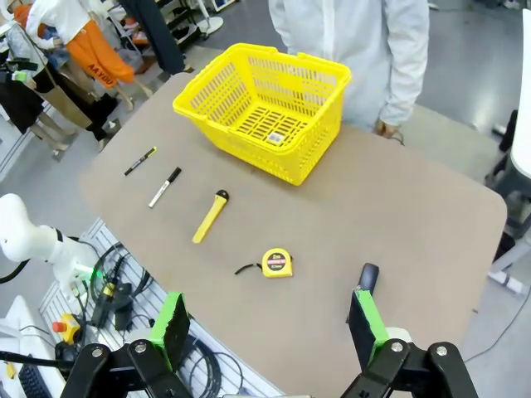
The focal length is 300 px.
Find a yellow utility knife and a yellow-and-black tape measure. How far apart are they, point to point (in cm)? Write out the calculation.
Yellow utility knife: pixel (209, 215), depth ≈ 70.7 cm
Yellow-and-black tape measure: pixel (274, 262), depth ≈ 60.1 cm
Offset in the image plane ≈ 17.4 cm
Depth offset = 70.7 - 60.1 = 10.6 cm
Total distance = √(offset in the image plane² + depth offset²) = √(17.4² + 10.6²) = 20.4 cm
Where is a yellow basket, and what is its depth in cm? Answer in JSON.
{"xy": [264, 109], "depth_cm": 83.1}
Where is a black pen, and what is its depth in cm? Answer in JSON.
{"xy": [139, 162], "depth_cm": 88.9}
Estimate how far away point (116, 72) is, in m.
2.152
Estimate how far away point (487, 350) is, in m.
1.078
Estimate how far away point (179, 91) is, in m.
1.010
